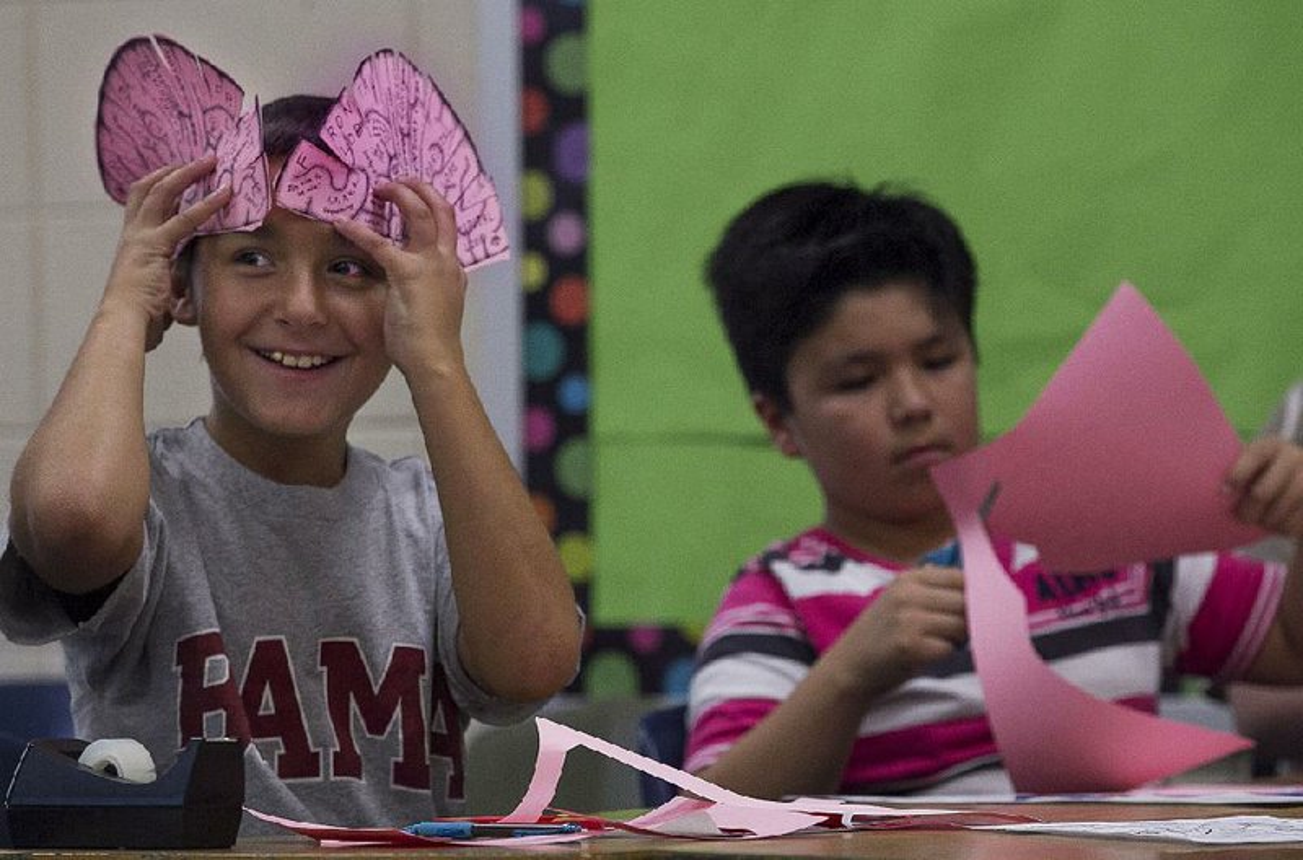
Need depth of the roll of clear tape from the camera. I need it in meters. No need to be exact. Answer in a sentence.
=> I'd estimate 1.3 m.
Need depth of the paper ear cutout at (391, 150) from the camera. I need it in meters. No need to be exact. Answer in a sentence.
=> I'd estimate 1.6 m.
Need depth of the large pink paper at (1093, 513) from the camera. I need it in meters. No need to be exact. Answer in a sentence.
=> I'd estimate 1.8 m.
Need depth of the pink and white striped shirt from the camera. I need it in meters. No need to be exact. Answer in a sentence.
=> I'd estimate 1.9 m.
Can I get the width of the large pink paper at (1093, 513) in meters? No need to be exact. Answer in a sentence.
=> That'd be about 0.2 m.
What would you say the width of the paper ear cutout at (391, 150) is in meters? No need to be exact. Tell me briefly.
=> Looks like 0.1 m.
